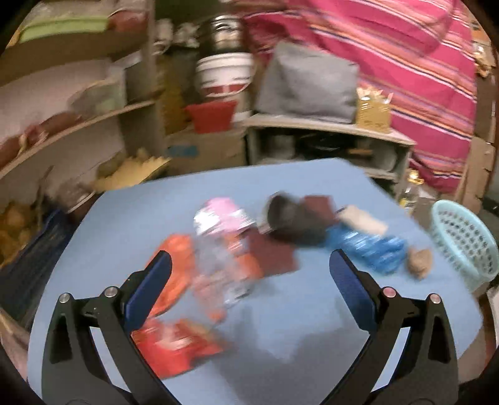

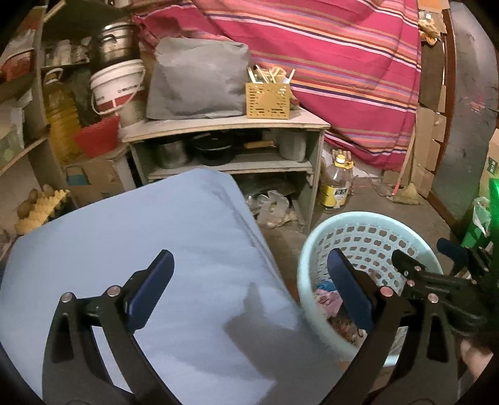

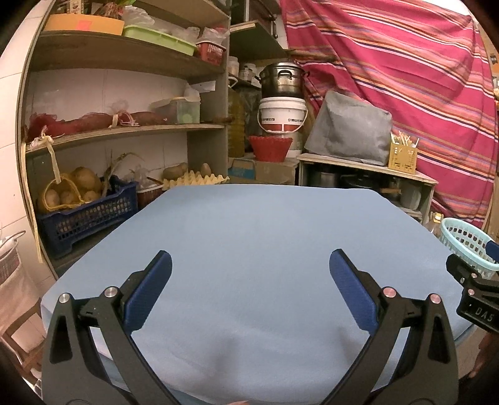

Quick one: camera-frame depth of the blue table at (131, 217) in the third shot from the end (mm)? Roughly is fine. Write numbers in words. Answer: Three hundred forty-one millimetres
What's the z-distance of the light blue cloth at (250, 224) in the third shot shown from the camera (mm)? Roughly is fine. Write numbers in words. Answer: Three hundred eighty millimetres
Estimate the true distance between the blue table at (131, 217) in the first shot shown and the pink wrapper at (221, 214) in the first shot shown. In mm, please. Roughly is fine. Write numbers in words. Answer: Two hundred eight millimetres
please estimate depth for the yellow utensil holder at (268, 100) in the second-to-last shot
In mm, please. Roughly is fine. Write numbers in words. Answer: Five hundred ninety-four millimetres
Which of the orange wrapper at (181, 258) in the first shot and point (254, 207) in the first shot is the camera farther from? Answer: Point (254, 207) in the first shot
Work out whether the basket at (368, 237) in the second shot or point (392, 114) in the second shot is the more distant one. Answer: Point (392, 114) in the second shot
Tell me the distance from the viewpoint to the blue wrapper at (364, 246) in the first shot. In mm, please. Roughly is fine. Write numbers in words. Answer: Two hundred ten millimetres
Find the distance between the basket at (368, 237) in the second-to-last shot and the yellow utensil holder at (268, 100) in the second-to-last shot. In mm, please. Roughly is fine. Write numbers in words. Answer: Five hundred twenty-five millimetres
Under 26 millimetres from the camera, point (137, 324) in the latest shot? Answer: Nope
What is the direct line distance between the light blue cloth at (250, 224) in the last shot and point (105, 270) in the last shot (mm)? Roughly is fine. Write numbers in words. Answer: Two hundred seventy-nine millimetres
